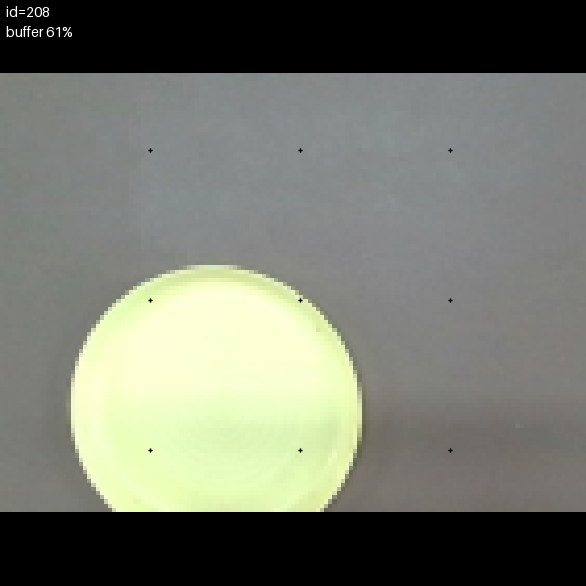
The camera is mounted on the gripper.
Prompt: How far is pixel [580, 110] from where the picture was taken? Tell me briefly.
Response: In camera coordinates, pixel [580, 110] has a depth of 53.3 centimeters.

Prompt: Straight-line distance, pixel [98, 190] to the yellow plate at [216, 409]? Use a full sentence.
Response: Measured in 3D, the distance from pixel [98, 190] to the yellow plate at [216, 409] is 15.8 centimeters.

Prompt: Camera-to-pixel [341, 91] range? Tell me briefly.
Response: The camera sees pixel [341, 91] at a depth of 54.1 centimeters.

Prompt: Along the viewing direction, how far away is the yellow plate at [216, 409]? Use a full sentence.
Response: The yellow plate at [216, 409] has a depth from the camera of 54.6 centimeters.

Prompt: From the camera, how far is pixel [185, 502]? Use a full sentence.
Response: The distance between the camera and pixel [185, 502] comes out to 54.8 centimeters.

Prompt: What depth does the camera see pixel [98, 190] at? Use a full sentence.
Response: The distance between the camera and pixel [98, 190] comes out to 55.1 centimeters.

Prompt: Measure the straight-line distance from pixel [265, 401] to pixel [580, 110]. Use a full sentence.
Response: Taking depth into account, pixel [265, 401] and pixel [580, 110] are 27.2 centimeters apart.

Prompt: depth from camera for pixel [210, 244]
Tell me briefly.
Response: Pixel [210, 244] sits 54.8 centimeters from the camera.

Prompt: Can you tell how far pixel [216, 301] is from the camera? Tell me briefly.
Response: From the lens, pixel [216, 301] is about 54.4 centimeters away.

